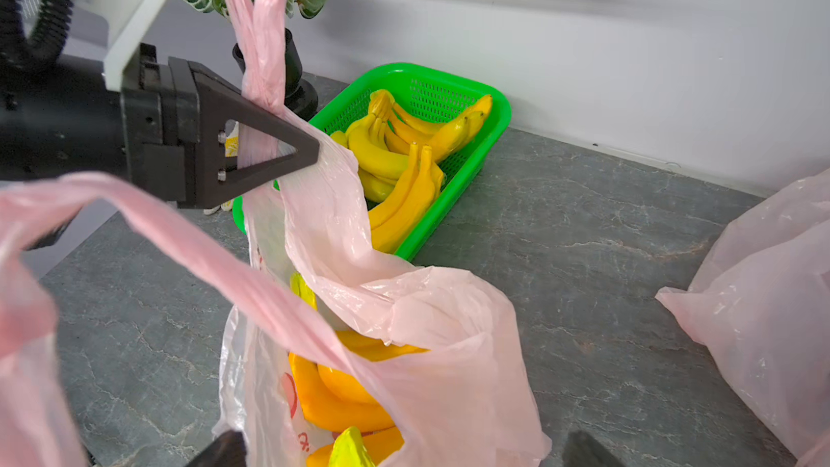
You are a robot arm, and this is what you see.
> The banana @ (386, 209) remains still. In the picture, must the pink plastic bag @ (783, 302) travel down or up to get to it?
Up.
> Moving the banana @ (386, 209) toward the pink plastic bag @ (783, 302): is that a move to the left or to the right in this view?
Right.
